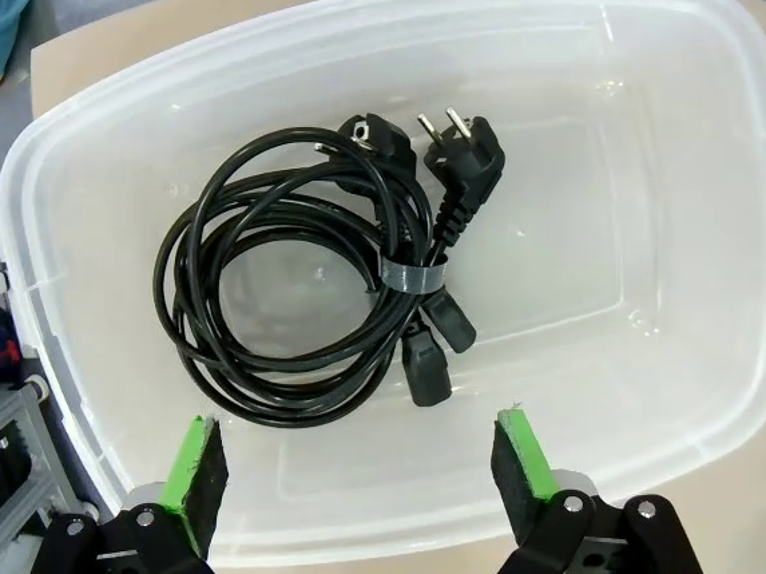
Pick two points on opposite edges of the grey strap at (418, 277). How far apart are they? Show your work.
Physical size ~ 2.8 cm
Edge pixels: (381, 274), (444, 280)
Size in the image = sqrt((444 - 381)**2 + (280 - 274)**2) = 63 px
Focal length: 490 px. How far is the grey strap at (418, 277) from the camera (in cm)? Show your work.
Depth = focal length * physical size / size in the image = 490 * 2.8 / 63 = 21.8 cm
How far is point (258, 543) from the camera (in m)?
0.204
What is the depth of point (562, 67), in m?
0.216
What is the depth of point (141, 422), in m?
0.226
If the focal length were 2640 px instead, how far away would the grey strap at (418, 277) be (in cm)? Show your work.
Depth = focal length * physical size / size in the image = 2640 * 2.8 / 63 = 117.3 cm
